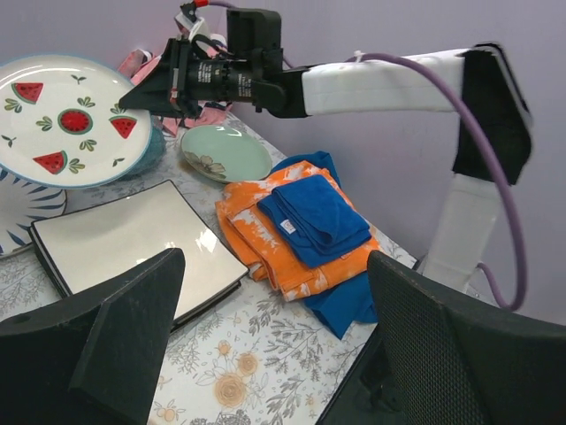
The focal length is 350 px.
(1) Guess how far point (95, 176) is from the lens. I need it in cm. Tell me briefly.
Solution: The camera sees point (95, 176) at a depth of 44.0 centimeters.
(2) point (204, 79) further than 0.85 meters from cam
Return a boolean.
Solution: False
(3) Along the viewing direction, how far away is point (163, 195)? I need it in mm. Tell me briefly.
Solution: The camera sees point (163, 195) at a depth of 558 millimeters.
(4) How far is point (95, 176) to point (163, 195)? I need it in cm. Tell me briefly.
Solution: The Euclidean distance from point (95, 176) to point (163, 195) measures 12.8 centimeters.
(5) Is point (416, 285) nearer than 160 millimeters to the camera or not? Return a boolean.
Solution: True
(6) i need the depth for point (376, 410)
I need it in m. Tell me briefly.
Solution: Point (376, 410) sits 0.488 meters from the camera.
